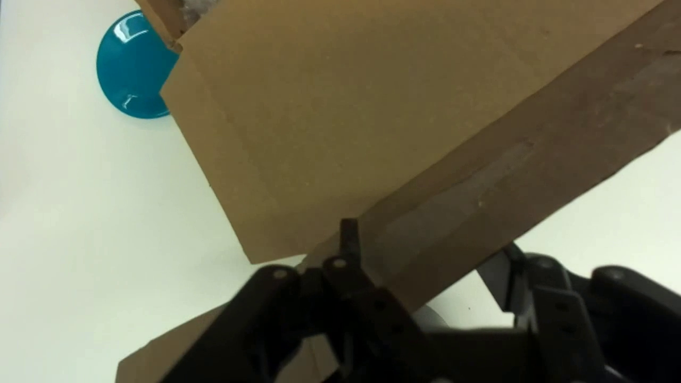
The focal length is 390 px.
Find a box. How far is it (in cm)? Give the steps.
Pixel: (429, 117)
Edges: (194, 154), (640, 154)
Apparent size = 640 - 194 = 446 px
True size: about 21.6 cm
Distance from the camera = focal length * true size / apparent size = 390 * 21.6 / 446 = 18.9 cm
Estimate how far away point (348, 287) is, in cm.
11.0
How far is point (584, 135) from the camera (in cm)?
14.0
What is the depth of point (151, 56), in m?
0.36
